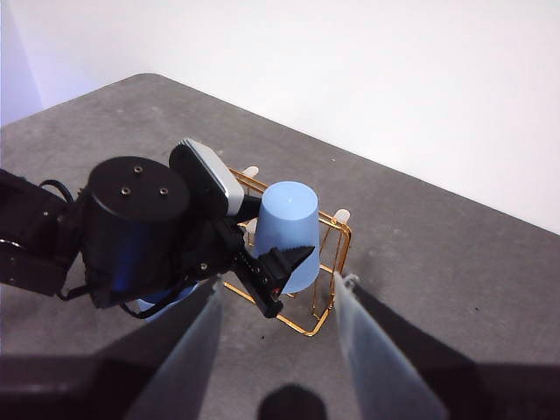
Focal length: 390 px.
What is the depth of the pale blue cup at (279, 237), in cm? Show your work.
True span ≈ 5.8 cm
Edge pixels: (255, 237), (318, 237)
Apparent span = 318 - 255 = 63 px
Distance = focal length * true span / apparent span = 390 * 5.8 / 63 = 35.9 cm
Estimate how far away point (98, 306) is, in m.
0.306
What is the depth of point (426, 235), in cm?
74.5
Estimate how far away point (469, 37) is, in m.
0.684
